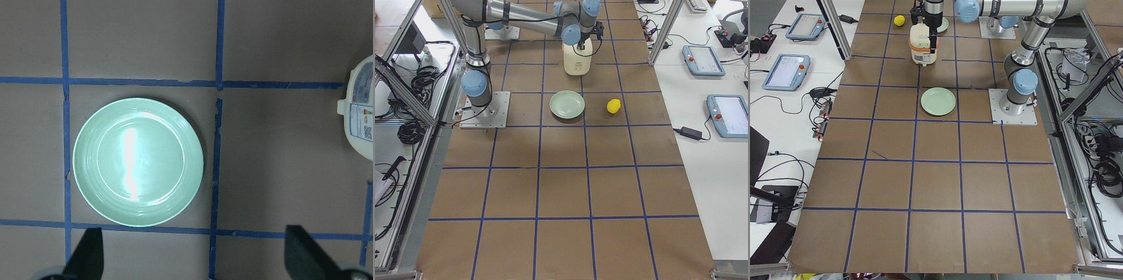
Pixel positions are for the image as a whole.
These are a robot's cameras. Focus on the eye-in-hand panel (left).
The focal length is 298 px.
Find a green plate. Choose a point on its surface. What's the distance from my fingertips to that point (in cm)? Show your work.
Where the fingertips would meet: pixel (191, 233), depth ~ 16.0 cm
Green plate: pixel (139, 160), depth ~ 47.9 cm
Ahead = object depth - fingertip depth = 47.9 - 16.0 = 31.9 cm
Right of the fingertips ~ -6.0 cm
Down from the fingertips ~ -0.1 cm
Distance = sqrt(ahead**2 + right**2 + down**2) = sqrt(31.9**2 + (-6.0)**2 + (-0.1)**2) = 32.5 cm
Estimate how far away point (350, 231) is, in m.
0.480
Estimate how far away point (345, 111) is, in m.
0.427
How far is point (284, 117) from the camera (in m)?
0.462
